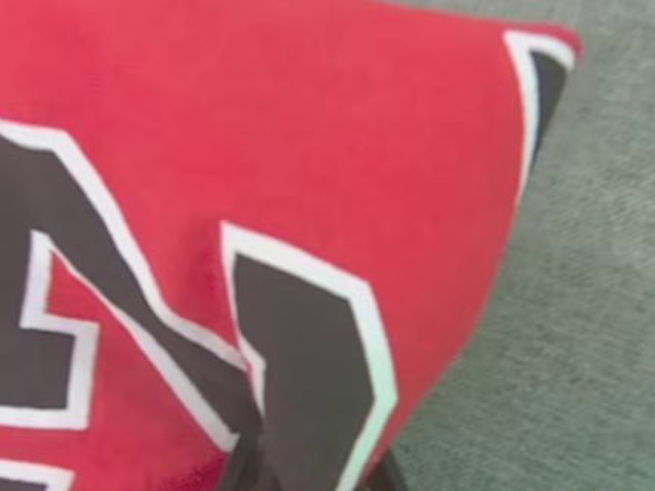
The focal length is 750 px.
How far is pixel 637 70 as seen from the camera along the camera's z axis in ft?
0.385

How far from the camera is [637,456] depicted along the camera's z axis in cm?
11.0

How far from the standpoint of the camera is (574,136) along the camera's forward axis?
118 mm

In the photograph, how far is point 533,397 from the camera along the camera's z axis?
0.375 ft

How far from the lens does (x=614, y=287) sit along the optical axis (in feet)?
0.373

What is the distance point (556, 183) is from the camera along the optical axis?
0.118 meters

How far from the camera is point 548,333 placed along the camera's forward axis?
0.377 feet

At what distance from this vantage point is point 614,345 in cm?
11.2
